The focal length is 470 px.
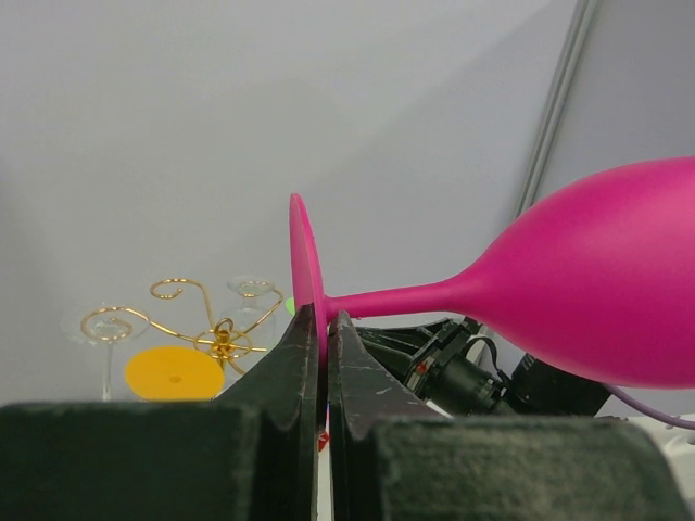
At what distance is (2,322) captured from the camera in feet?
2.23

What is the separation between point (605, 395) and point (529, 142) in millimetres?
776

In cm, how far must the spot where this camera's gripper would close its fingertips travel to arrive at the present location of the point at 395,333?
35.8

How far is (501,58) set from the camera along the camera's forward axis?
0.94 meters

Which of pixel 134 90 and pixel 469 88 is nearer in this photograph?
pixel 134 90

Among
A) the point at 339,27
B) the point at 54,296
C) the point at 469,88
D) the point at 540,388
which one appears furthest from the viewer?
the point at 469,88

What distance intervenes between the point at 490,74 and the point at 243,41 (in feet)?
1.64

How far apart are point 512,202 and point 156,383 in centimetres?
95.3

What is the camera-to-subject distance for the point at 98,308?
74.3 cm

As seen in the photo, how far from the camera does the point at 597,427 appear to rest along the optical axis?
0.110 feet

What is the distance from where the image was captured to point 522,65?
0.97m

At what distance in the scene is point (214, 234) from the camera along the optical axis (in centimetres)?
79.1

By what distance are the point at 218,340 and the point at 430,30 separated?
2.226 ft

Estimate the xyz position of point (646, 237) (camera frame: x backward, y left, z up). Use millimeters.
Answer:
(-136, -84, 7)

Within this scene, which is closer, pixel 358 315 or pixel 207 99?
pixel 358 315

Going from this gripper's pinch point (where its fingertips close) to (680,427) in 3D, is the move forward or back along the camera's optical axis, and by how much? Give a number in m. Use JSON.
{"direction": "forward", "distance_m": 0.257}

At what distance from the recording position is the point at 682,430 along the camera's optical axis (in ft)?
1.33

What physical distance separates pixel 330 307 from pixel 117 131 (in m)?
0.65

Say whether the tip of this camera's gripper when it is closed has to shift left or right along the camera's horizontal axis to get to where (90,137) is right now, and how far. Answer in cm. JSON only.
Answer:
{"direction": "left", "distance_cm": 35.9}

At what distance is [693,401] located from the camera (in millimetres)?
795

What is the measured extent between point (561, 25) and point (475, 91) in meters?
0.24

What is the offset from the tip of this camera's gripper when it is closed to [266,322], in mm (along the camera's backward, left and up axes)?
(-397, 87, -54)

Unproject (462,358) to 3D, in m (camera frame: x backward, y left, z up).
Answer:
(-0.469, -0.112, -0.097)

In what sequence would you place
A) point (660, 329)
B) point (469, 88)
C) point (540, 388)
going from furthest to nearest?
point (469, 88) > point (540, 388) > point (660, 329)

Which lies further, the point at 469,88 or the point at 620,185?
the point at 469,88

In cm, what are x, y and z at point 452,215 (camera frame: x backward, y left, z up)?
(-103.4, -22.6, 9.8)

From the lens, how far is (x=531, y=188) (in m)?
1.09
